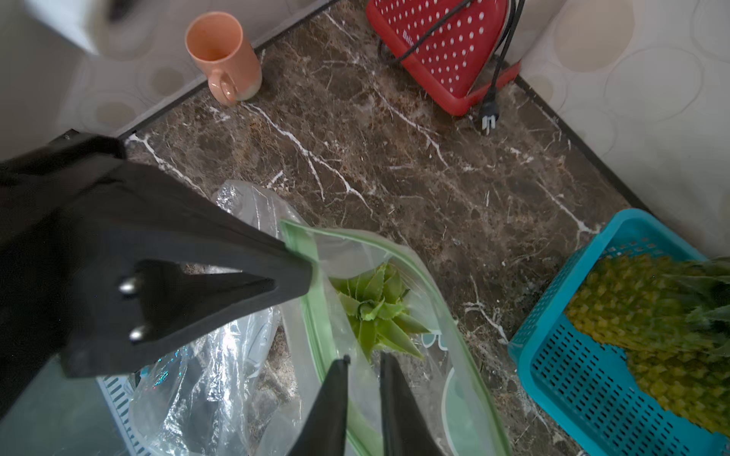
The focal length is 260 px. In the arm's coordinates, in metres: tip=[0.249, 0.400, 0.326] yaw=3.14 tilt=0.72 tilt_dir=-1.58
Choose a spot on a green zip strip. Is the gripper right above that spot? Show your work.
Green zip strip: pixel (323, 353)
Spot straight below the gripper: (363, 316)
Gap right in the picture ≈ -0.021 m
Gap up in the picture ≈ 0.000 m
Picture right, in the arm's axes = (cos(yaw), sin(yaw)) = (cos(3.14), sin(3.14)) = (-1.000, 0.002)
Picture up, in the arm's axes = (-sin(yaw), cos(yaw)) = (-0.002, -1.000)
Move = gap right × picture right + gap up × picture up = -0.021 × (-1.000, 0.002) + 0.000 × (-0.002, -1.000) = (0.021, 0.000) m
Target = tip + move = (0.249, 0.400) + (0.021, 0.000) = (0.270, 0.400) m
Distance to move = √(0.021² + 0.000²) = 0.021 m
Lined up (within 0.02 m)? 0.021 ≥ 0.02, so no
